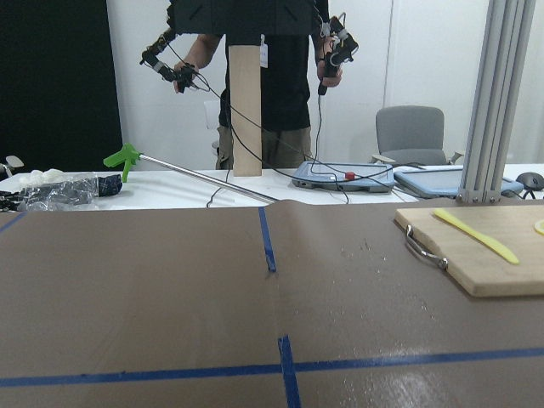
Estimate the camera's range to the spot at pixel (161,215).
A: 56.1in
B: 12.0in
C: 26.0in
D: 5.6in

C

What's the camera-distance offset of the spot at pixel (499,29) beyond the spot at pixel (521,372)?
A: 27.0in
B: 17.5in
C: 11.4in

C

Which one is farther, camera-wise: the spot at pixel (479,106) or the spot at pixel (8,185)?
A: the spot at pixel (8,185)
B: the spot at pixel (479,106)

A

